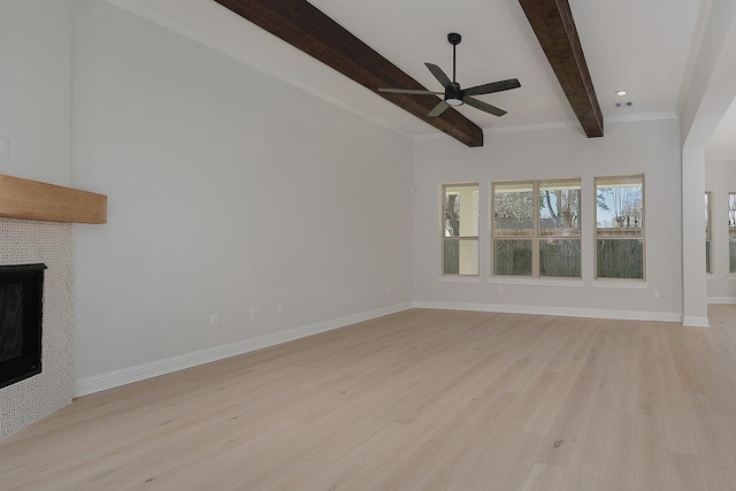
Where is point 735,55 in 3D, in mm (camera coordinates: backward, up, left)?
(-3730, 1417, -2743)

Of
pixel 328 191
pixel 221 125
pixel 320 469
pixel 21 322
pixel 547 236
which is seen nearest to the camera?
pixel 320 469

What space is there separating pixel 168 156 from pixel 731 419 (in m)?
4.68

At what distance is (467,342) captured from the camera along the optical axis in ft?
19.2

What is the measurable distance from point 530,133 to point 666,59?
3076mm

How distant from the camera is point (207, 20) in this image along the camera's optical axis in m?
4.42

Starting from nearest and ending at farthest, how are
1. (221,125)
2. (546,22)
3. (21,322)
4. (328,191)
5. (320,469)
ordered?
1. (320,469)
2. (21,322)
3. (546,22)
4. (221,125)
5. (328,191)

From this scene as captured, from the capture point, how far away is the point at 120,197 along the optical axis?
4027 mm

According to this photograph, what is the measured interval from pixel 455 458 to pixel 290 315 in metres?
3.65

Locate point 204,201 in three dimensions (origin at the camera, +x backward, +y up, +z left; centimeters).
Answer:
(-478, 42, 157)

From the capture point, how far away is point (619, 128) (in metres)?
7.81

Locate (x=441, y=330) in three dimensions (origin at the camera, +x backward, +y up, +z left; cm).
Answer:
(-666, -113, -97)

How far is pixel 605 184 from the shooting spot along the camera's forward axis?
8141 millimetres

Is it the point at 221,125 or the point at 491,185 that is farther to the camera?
the point at 491,185

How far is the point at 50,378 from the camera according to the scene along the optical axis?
3.33m

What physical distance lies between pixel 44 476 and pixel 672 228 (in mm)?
8157

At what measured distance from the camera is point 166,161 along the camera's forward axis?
441cm

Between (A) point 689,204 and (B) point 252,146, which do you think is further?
(A) point 689,204

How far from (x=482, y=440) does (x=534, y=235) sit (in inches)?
249

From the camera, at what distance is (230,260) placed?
16.6 feet

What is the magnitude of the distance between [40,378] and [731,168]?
11.9 m

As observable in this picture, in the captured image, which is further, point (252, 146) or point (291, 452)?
point (252, 146)

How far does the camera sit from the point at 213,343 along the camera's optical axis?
4.89 metres
